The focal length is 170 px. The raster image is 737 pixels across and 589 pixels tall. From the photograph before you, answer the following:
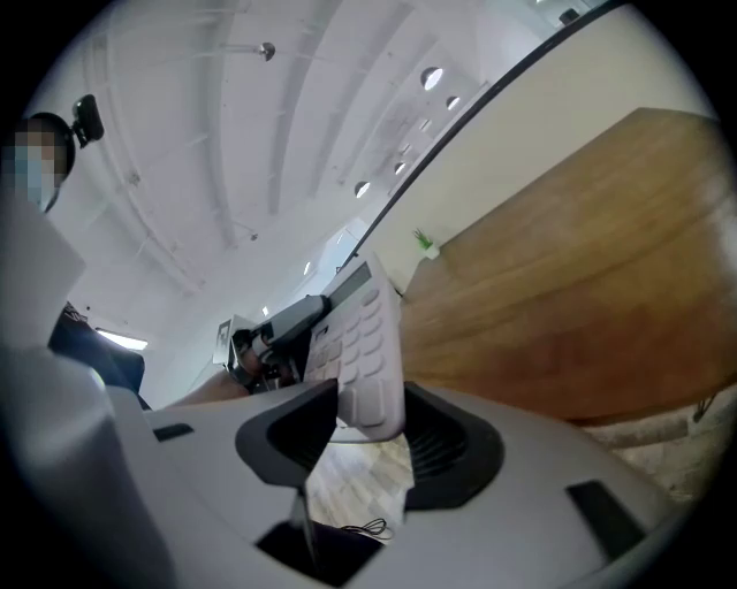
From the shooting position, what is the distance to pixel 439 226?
614 mm

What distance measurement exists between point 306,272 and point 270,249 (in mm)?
1752

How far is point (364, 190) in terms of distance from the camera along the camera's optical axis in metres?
4.253

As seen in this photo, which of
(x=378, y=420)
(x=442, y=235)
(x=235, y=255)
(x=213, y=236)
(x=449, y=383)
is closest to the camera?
(x=378, y=420)

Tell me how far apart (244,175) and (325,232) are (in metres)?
3.001

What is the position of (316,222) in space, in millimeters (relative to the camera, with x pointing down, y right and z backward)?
(-2167, -1603, -4882)

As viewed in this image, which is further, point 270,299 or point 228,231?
point 270,299

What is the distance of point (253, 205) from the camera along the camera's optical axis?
3.122 m

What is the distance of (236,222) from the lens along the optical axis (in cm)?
302.2

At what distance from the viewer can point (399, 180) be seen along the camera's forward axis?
5.819 metres

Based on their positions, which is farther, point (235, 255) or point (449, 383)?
point (235, 255)

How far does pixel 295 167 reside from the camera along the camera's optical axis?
3.264 metres

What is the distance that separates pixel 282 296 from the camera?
5541 millimetres

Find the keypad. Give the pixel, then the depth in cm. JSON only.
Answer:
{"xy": [369, 333], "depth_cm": 11.1}

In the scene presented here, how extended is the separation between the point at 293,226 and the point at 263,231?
2.822 feet

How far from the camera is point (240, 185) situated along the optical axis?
2481 mm

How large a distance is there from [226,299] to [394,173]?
22.531 feet

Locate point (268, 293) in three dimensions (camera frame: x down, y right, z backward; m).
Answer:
(-0.021, -3.085, -4.901)
